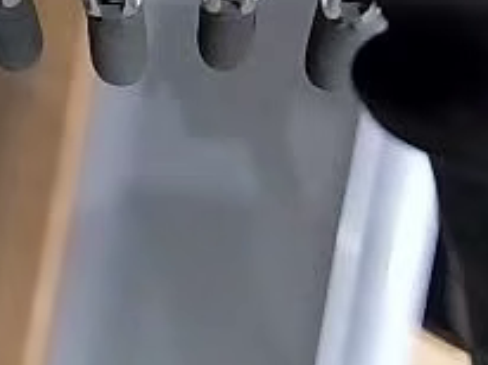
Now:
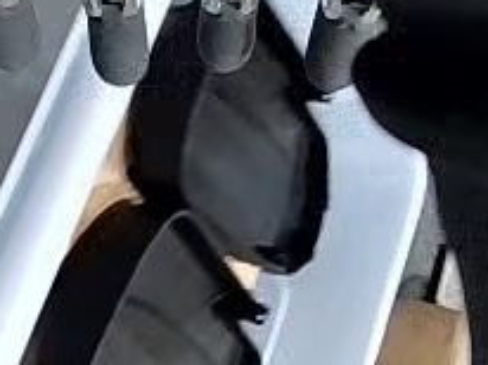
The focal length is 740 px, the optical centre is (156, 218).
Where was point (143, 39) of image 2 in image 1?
on the gripper
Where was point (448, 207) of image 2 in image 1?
on the gripper
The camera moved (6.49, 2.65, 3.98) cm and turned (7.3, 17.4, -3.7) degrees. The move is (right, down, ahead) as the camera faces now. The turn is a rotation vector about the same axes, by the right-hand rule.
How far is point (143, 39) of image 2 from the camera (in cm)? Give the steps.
In image 1: it moves with the camera, so can't triangulate
Depth by eye ≈ 17.9 cm
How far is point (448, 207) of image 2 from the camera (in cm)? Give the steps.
In image 1: it moves with the camera, so can't triangulate
Depth by eye ≈ 7.0 cm
